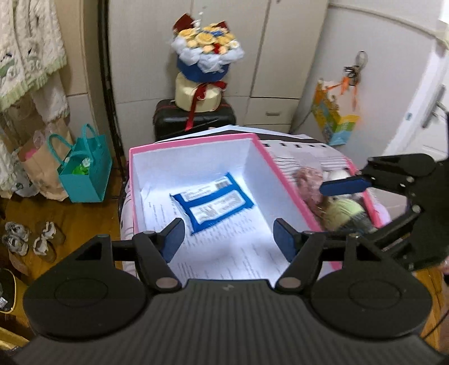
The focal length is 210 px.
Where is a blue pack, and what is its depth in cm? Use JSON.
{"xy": [206, 204], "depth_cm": 34.0}
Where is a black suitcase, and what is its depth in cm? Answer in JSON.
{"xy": [170, 118], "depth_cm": 81.6}
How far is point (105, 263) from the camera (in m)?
0.063
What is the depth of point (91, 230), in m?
0.923
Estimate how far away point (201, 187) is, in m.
0.361
